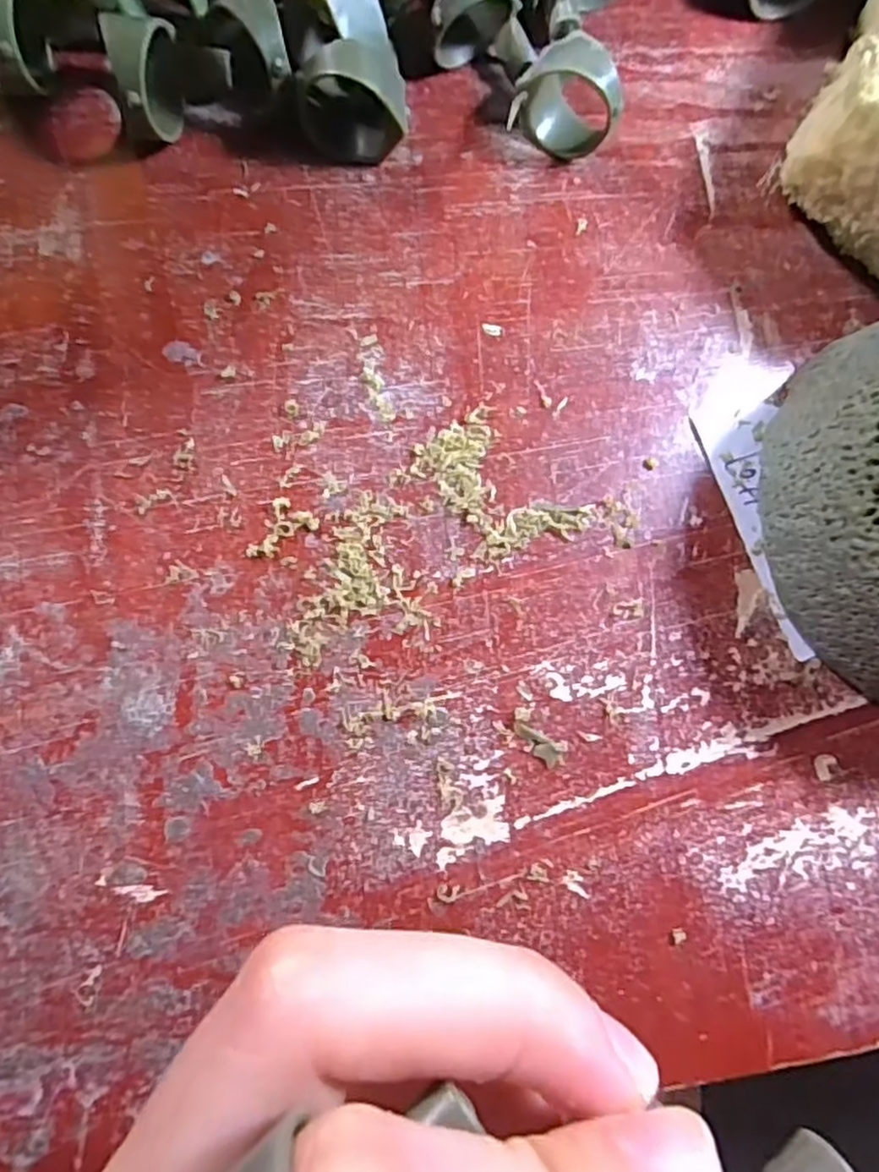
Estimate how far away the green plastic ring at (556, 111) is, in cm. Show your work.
Edge pixels: (571, 32), (571, 161)
True size ~ 3.5 cm
Size in pixels = 161 - 32 = 129 px
Focal length ~ 670 px
Distance from the camera = focal length * true size / size in pixels = 670 * 3.5 / 129 = 18.2 cm
